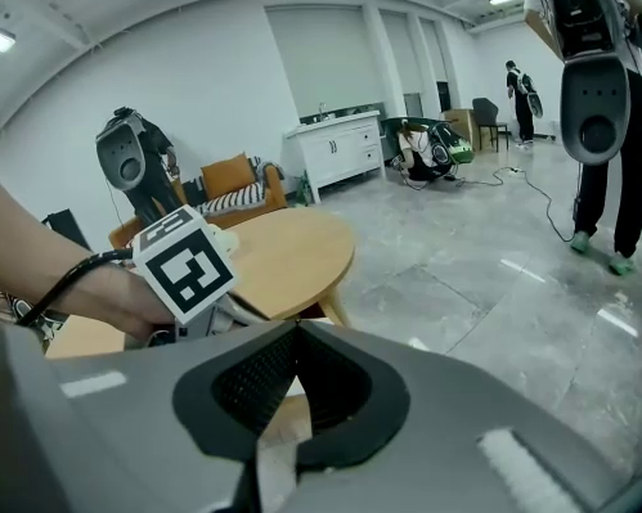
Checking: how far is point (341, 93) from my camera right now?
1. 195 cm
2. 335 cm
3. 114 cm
1.
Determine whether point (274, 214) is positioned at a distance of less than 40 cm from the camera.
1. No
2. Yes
1.
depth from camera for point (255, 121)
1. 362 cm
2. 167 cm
2.
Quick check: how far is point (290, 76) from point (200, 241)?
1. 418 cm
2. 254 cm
2.
